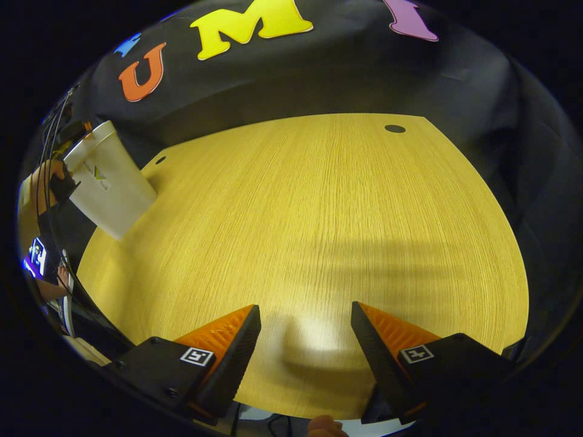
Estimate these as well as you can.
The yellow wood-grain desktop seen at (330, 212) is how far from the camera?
267 mm
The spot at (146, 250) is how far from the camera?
310 mm
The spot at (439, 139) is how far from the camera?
340 mm
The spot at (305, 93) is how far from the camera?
467 mm
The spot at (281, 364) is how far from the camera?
148 mm
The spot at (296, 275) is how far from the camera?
217 mm
